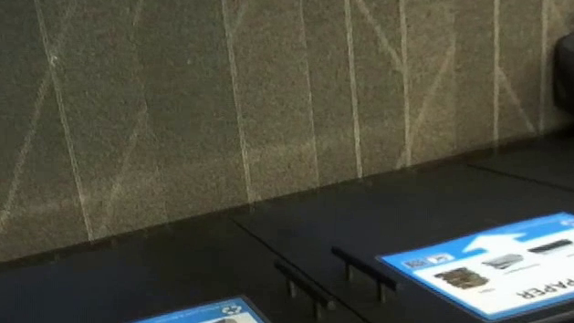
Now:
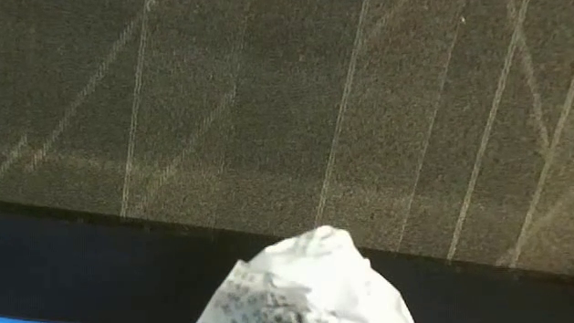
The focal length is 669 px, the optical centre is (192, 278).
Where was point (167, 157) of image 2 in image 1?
[110, 178]
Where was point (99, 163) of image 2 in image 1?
[57, 204]
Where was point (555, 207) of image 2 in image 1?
[423, 107]
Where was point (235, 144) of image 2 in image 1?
[162, 148]
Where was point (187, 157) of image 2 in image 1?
[127, 172]
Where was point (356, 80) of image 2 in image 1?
[238, 63]
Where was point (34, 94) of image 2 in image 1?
out of view
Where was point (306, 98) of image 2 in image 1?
[204, 91]
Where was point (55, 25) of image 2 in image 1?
out of view
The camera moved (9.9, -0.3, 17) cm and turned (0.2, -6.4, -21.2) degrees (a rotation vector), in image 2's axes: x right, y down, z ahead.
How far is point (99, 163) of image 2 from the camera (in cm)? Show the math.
Same point in image 1: (57, 204)
Lens distortion: small
Corrected for the turn = (57, 204) rotated by (-0.2, 6.4, 21.2) degrees = (166, 178)
Disparity in x = 166 − 99 = 67 px
Pixels from centre = 166 − 192 = -26 px
Depth = (focal length × move right − pixels from centre × move ahead) / disparity = (669 × 9.9 − (-26) × 17) / 67 = (6623.1 − (-442)) / 67 = 7065.1 / 67 = 105.4 cm
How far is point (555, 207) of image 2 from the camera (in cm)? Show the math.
Same point in image 1: (423, 107)
Lens distortion: small
Corrected for the turn = (423, 107) rotated by (-0.2, 6.4, 21.2) degrees = (558, 215)
Disparity in y = 215 − 207 = 8 px, too small to triangulate
Depth ≈ 108.5 cm
